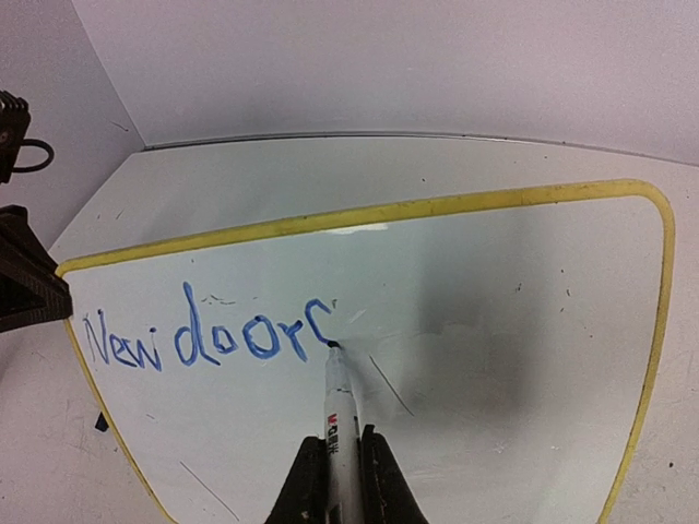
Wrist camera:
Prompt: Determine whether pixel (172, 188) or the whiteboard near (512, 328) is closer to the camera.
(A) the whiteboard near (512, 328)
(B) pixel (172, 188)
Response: A

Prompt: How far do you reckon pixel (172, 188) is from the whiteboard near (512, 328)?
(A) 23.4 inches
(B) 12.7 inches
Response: A

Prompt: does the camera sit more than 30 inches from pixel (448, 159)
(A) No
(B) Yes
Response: A

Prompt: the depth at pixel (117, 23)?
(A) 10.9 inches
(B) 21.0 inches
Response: B

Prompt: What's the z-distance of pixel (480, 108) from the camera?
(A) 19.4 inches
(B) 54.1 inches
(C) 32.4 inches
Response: A

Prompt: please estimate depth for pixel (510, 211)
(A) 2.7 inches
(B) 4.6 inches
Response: B

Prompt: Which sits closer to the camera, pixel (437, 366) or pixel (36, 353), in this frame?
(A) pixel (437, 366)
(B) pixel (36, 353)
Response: A

